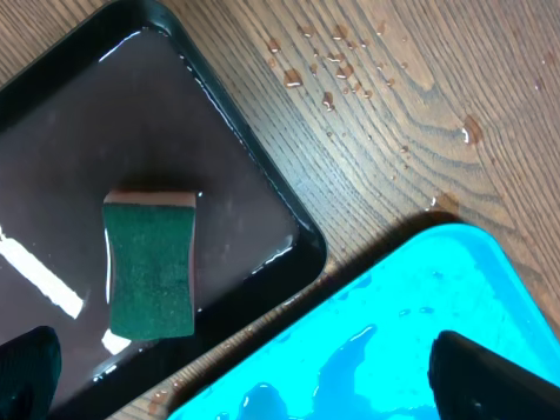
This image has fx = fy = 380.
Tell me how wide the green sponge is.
Something like 47 millimetres.
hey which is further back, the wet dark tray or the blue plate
The farther one is the blue plate.
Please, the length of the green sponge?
Estimated 93 millimetres.
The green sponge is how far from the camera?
221 millimetres.
